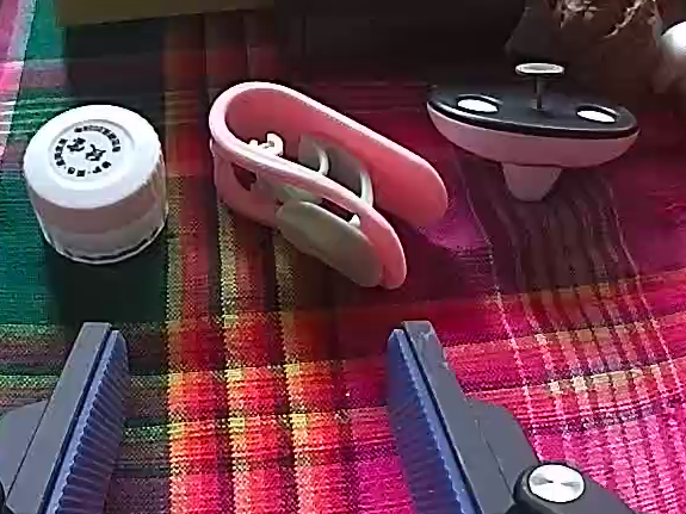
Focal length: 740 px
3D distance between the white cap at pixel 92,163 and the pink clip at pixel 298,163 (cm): 4.0
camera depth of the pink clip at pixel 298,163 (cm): 14.4
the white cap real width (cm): 2.5
